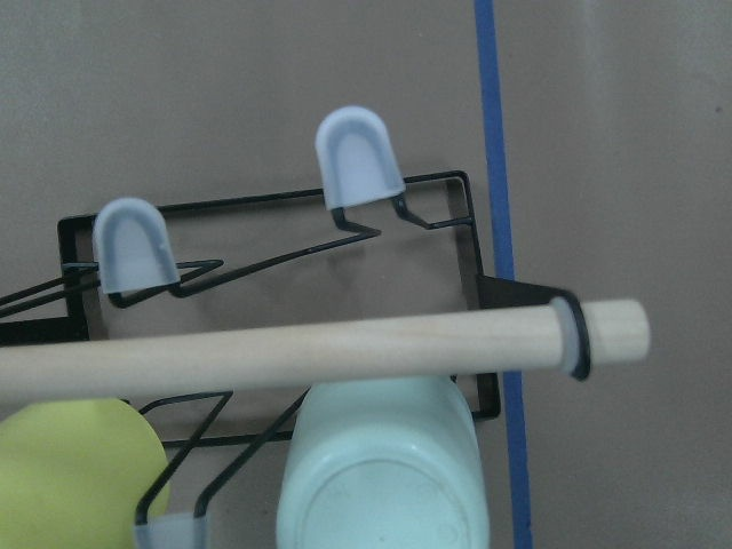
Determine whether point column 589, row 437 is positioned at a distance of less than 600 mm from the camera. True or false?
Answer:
True
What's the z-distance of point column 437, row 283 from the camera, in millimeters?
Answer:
About 293 mm
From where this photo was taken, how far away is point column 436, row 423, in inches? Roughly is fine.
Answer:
About 6 in
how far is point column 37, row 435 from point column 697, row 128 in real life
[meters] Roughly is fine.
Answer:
About 0.33 m
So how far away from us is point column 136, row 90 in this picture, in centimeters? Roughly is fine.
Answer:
About 30 cm
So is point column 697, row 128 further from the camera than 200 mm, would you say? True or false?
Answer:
True
